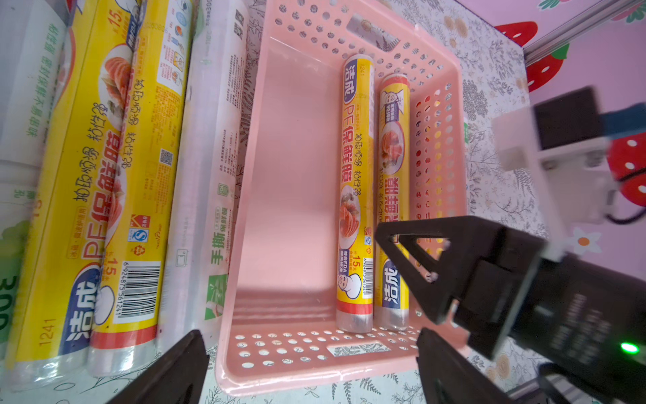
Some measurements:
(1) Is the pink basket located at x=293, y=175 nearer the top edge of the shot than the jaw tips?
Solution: Yep.
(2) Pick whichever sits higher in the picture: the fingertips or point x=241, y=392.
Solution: The fingertips.
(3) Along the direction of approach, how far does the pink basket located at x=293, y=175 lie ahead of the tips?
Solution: About 18.7 cm.
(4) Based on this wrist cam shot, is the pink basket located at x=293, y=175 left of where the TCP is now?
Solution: Yep.
